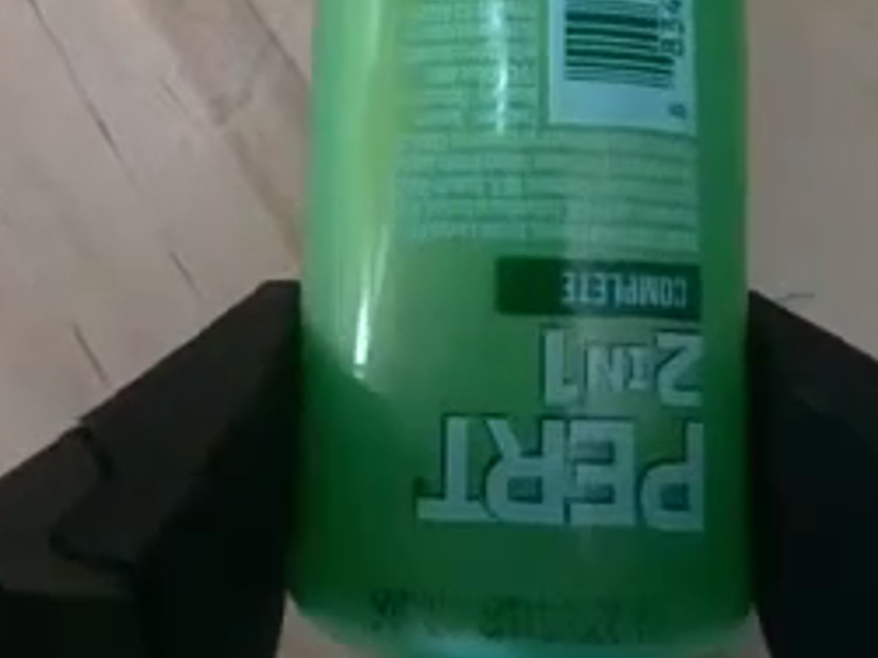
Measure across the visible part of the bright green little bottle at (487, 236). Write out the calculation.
Real size ≈ 3.5 cm
Opposite edges: (306, 236), (746, 236)
Apparent size = 746 - 306 = 440 px
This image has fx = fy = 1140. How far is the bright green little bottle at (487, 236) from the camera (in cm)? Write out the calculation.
Distance from the camera = focal length × real size / apparent size = 1140 × 3.5 / 440 = 9.1 cm
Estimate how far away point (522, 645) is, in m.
0.078
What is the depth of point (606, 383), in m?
0.082
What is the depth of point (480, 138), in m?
0.085
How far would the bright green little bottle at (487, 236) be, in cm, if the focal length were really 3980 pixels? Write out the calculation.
Distance from the camera = focal length × real size / apparent size = 3980 × 3.5 / 440 = 31.7 cm
